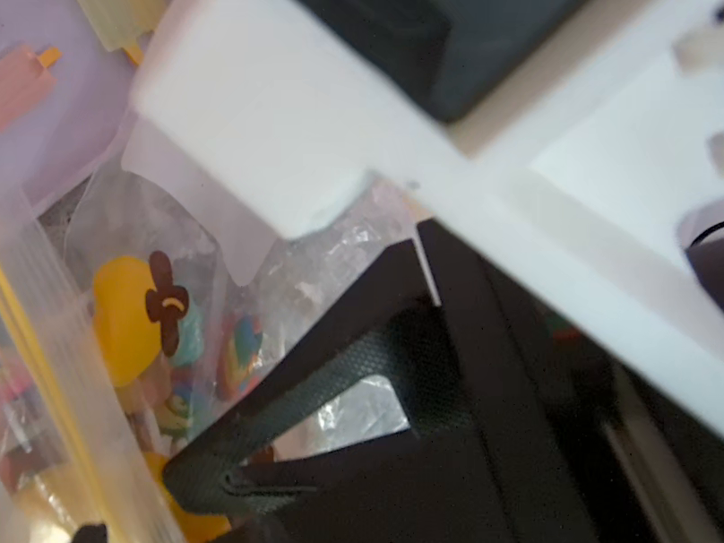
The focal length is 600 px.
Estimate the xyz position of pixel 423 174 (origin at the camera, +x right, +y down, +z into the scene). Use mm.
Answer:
(6, -10, 68)

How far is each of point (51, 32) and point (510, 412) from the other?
0.161m

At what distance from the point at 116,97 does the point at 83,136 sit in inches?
0.72

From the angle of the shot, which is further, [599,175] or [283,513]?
[283,513]

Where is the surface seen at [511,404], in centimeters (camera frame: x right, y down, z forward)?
(2.0, 1.8, 10.4)

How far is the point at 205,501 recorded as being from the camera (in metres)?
0.152

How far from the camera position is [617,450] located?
0.336 ft

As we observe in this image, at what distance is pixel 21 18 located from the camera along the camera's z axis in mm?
161

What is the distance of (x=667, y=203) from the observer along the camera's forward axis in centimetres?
9.4

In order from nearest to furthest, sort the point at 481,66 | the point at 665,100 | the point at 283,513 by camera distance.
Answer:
the point at 481,66 < the point at 665,100 < the point at 283,513

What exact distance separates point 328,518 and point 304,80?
2.85 inches

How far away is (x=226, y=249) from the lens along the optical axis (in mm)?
161

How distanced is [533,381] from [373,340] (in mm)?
34

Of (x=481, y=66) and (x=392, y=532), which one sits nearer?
(x=481, y=66)

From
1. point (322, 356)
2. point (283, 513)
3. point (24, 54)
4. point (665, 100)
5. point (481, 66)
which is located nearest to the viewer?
point (481, 66)

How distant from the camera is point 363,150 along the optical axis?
0.067 meters

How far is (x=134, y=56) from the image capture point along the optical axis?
0.617ft

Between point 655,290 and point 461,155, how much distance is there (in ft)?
0.106

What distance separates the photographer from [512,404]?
4.08 inches

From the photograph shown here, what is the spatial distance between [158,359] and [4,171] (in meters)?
0.073

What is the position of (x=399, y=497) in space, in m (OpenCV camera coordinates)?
(0.004, 0.032, 0.103)

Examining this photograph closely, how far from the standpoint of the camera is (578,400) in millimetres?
104

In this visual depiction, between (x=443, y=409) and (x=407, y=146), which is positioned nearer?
(x=407, y=146)
